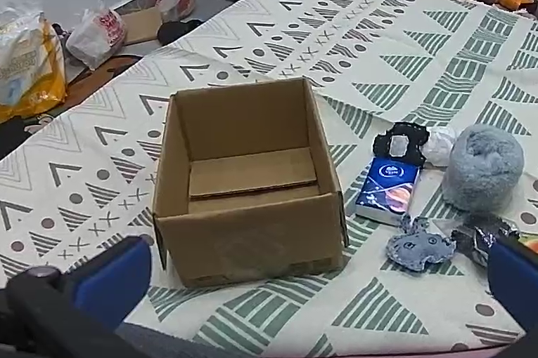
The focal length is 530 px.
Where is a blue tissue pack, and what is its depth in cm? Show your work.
Location: (388, 188)
Endpoints: (364, 184), (411, 197)
Size in the image = √((411 − 364)² + (197 − 184)²) = 49 px
True size ≈ 4.9 cm
Distance from the camera = focal length × true size / size in the image = 530 × 4.9 / 49 = 53.0 cm
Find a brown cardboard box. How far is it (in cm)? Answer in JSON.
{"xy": [278, 185], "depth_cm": 55.5}
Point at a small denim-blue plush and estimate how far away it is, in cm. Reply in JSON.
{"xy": [415, 248], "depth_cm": 46.2}
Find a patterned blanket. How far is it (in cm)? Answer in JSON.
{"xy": [384, 52], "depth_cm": 77.8}
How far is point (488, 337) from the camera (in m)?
0.40
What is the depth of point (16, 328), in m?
0.08
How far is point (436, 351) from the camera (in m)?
0.40
